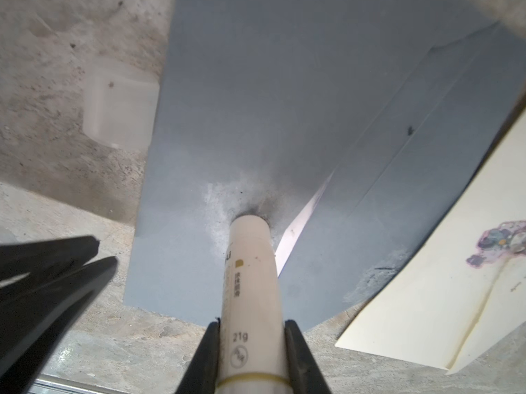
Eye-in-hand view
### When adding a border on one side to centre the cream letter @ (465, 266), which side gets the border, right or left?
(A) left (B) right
B

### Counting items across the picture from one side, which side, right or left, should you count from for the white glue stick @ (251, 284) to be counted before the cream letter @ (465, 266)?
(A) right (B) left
B

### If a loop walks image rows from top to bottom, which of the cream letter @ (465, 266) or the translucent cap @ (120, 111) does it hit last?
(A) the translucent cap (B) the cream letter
B

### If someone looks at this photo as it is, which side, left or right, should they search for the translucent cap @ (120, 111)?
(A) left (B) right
A

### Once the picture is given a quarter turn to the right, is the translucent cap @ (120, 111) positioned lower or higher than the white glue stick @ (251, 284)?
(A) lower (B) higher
B

